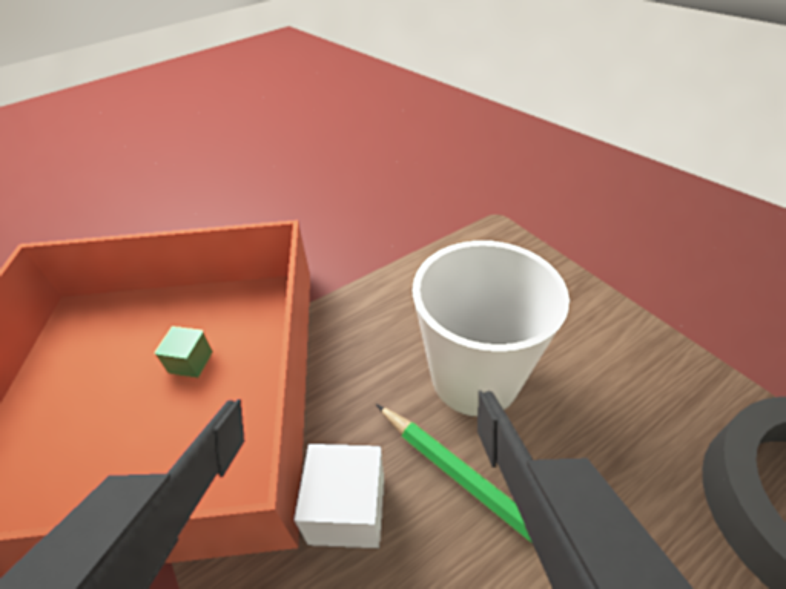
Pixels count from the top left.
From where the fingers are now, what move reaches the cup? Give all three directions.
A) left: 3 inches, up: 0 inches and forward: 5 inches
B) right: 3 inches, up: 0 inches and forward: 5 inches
B) right: 3 inches, up: 0 inches and forward: 5 inches
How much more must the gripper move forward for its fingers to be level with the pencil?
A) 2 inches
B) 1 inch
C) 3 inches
C) 3 inches
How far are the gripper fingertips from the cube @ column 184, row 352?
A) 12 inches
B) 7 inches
B) 7 inches
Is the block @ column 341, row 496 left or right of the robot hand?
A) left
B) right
A) left
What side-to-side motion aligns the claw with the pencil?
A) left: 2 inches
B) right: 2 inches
B) right: 2 inches
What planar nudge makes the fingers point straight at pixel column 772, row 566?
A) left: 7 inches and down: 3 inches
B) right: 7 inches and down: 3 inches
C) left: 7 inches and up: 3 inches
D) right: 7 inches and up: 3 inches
B) right: 7 inches and down: 3 inches
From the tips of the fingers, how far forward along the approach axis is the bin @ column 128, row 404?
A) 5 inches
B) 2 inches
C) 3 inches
A) 5 inches
